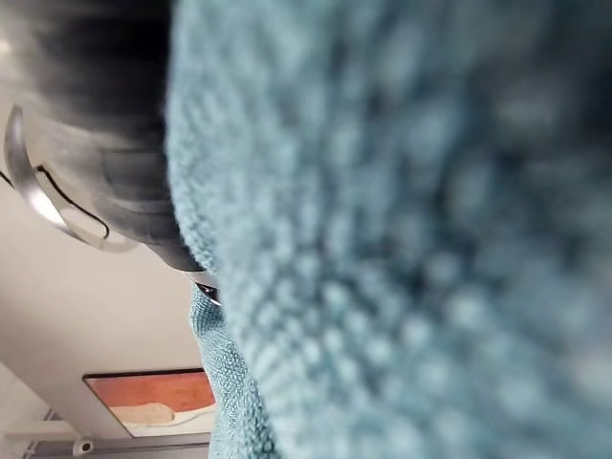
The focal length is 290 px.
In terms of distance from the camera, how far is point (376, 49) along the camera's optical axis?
33 millimetres

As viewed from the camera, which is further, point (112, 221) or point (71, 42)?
point (112, 221)

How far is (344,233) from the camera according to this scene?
0.041 m

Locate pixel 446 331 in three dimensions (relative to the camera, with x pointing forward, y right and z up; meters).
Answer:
(0.038, 0.019, -0.012)

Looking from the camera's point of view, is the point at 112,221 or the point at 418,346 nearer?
the point at 418,346

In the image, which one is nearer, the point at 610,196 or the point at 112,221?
the point at 610,196

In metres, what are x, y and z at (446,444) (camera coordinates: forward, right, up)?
(0.035, 0.018, -0.025)

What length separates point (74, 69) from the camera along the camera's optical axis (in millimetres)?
38

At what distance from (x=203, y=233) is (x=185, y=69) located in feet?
0.092

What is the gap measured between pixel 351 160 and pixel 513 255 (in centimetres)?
2.3

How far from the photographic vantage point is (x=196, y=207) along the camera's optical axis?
53mm

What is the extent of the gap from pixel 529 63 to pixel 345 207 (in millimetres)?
25

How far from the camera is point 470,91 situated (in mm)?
32

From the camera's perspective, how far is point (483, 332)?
1.35 inches

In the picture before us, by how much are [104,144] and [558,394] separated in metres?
0.069

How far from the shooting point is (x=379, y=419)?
0.133 feet

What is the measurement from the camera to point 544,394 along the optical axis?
3.0 centimetres

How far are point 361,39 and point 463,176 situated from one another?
0.020 m

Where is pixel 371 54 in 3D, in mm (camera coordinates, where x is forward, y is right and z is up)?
(34, 9, 22)

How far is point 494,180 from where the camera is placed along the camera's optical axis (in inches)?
1.34

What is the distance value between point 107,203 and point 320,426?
6.0 centimetres
